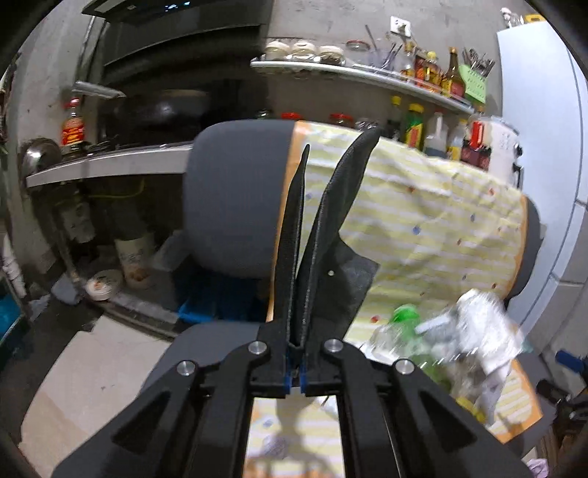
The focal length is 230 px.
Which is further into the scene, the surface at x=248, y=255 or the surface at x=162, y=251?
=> The surface at x=162, y=251.
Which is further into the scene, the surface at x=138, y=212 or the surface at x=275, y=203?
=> The surface at x=138, y=212.
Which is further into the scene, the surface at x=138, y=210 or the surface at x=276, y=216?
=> The surface at x=138, y=210.
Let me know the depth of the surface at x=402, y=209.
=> Roughly 0.34 m.
